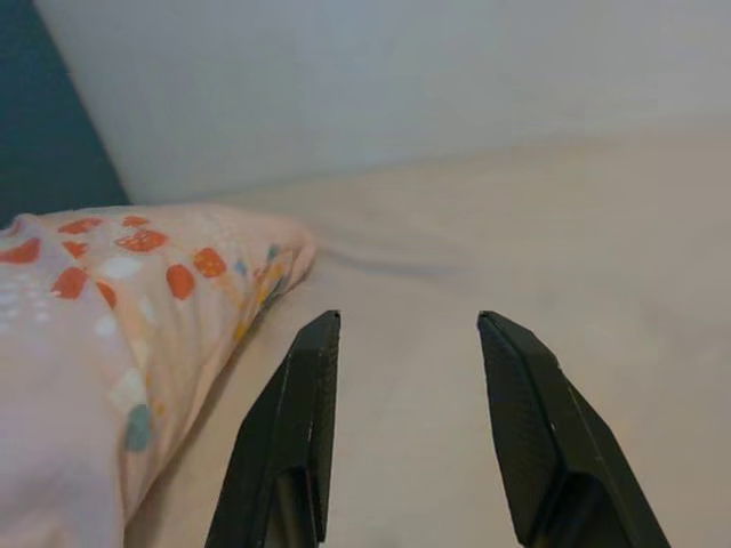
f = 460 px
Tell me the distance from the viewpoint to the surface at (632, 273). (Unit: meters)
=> Close to 0.439 meters.
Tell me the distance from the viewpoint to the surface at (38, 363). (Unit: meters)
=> Close to 0.228 meters.
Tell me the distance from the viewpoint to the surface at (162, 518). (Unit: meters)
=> Close to 0.275 meters.
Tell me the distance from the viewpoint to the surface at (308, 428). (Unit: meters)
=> Close to 0.073 meters.
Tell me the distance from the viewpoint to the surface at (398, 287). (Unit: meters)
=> Close to 0.485 meters.
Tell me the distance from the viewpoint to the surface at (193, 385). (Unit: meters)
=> Close to 0.320 meters.
